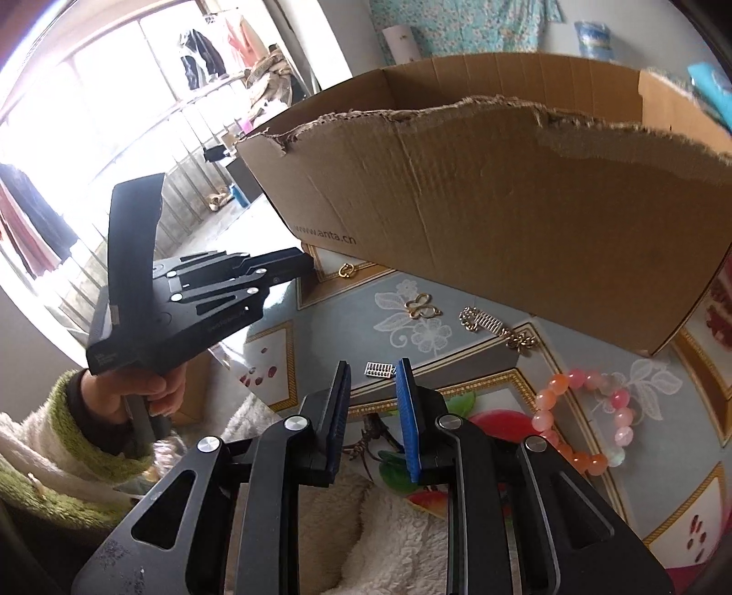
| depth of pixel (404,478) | 4.1 in |
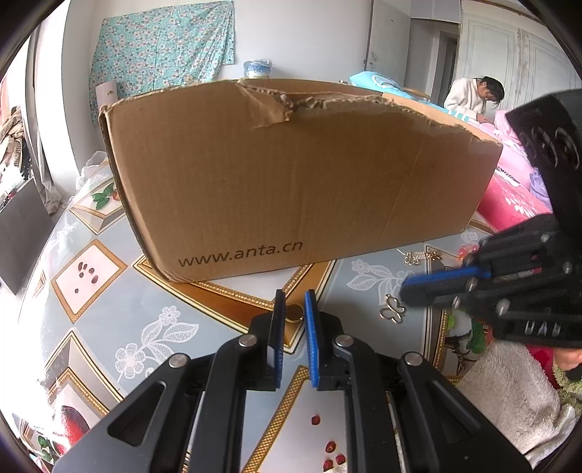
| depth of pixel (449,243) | 7.4 in |
